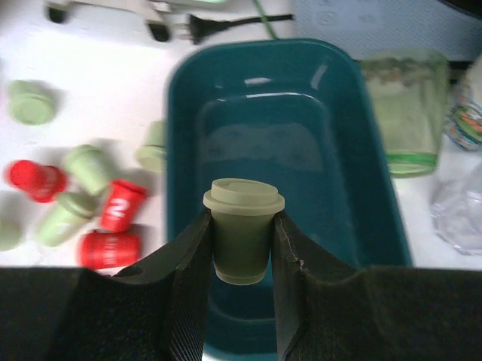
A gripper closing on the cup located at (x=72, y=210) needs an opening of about 3cm.
